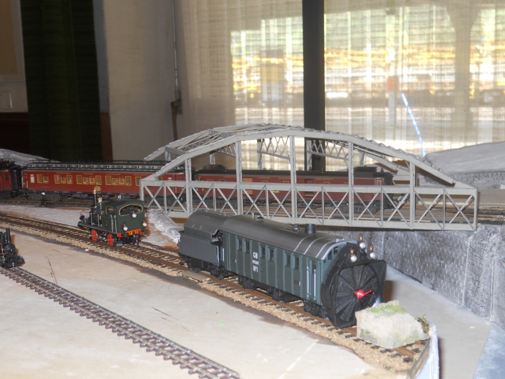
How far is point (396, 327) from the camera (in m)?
0.39
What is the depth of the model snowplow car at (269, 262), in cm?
48.3
